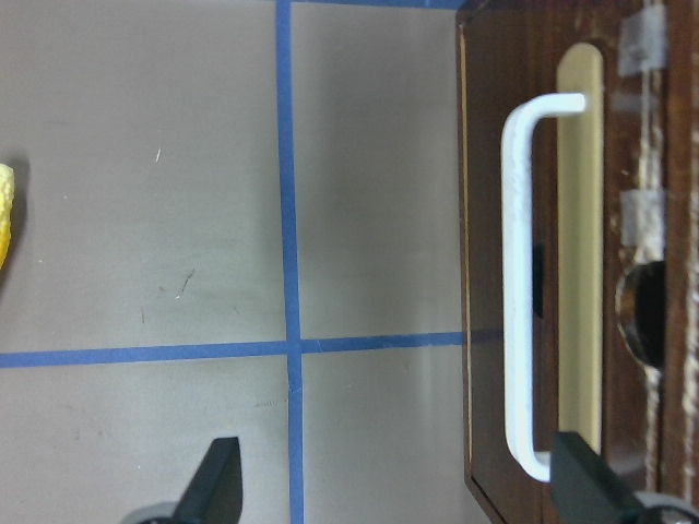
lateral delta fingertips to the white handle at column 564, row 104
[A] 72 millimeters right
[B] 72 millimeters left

A

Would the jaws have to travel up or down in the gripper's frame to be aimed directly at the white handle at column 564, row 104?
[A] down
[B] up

B

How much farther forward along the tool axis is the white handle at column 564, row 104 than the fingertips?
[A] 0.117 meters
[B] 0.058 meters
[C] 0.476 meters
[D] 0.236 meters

B

